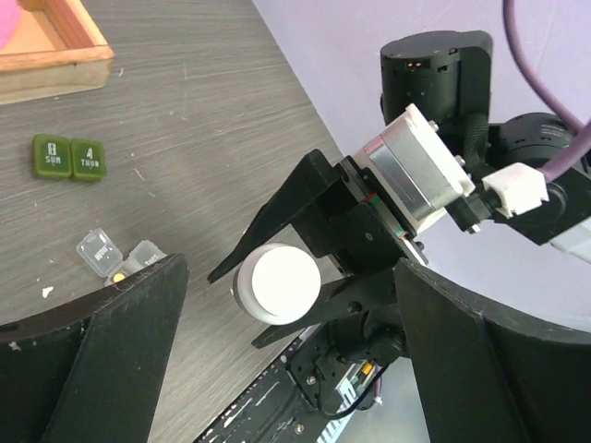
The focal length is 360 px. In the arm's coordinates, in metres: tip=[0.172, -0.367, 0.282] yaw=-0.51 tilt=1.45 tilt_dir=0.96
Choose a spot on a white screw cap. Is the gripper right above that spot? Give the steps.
White screw cap: pixel (278, 281)
Spot straight below the gripper: (108, 352)
Error right in the image ≈ 0.027 m
Error up in the image ≈ 0.012 m
Image right, in the arm's axes = (cos(yaw), sin(yaw)) = (cos(-0.51), sin(-0.51)) = (0.873, -0.488)
Image up, in the arm's axes = (-sin(yaw), cos(yaw)) = (0.488, 0.873)
Move = error right × image right + error up × image up = 0.027 × (0.873, -0.488) + 0.012 × (0.488, 0.873) = (0.029, -0.003) m
Target = tip + move = (0.172, -0.367) + (0.029, -0.003) = (0.201, -0.370) m
Distance to move = √(0.029² + (-0.003)²) = 0.029 m
Lined up (within 0.02 m)? 0.029 ≥ 0.02, so no
